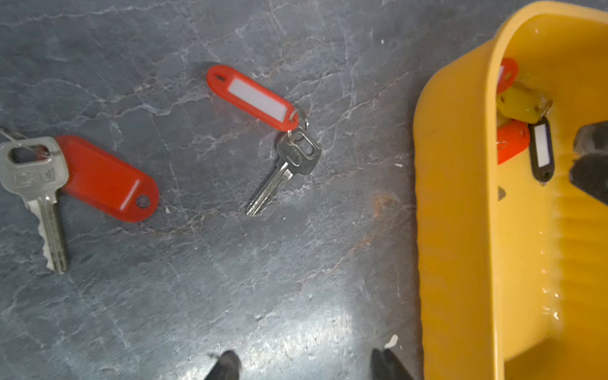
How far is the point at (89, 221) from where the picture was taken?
13.9 cm from the camera.
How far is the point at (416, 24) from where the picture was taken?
20.2 cm from the camera.
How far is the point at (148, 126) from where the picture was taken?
14.7 cm from the camera.
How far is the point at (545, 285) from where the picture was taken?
25.1 cm from the camera.
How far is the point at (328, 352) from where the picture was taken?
18.4 cm from the camera.
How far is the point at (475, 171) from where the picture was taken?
14.7 cm from the camera.
